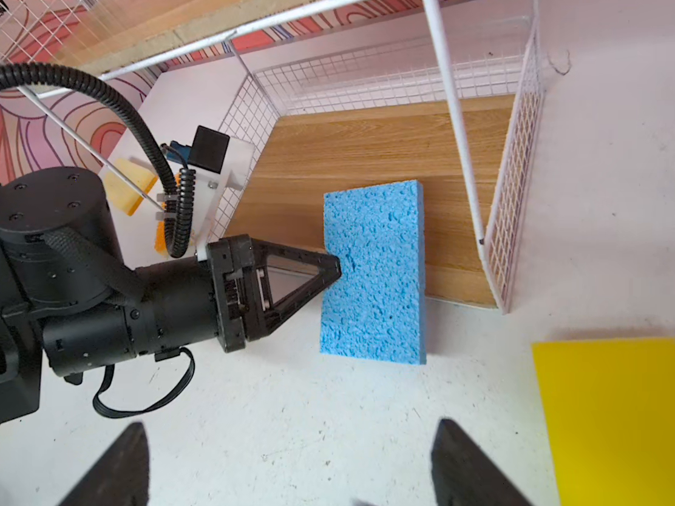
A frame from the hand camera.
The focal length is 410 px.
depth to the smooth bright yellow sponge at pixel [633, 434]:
23.9 cm
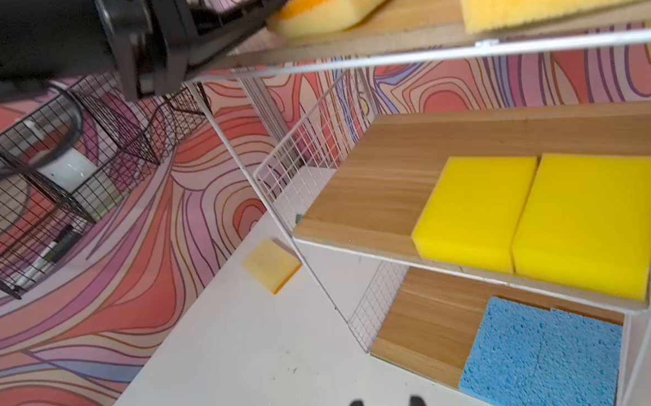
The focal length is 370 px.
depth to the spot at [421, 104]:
67.7 cm
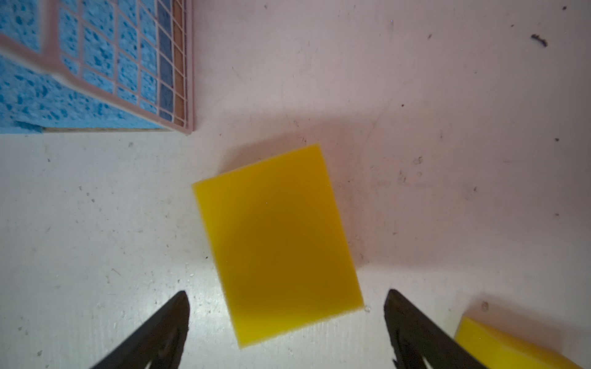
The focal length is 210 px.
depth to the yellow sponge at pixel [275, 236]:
11.1 cm
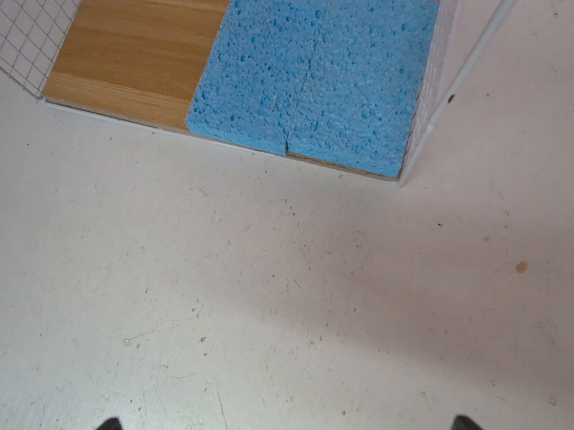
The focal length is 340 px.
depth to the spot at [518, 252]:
22.9 cm
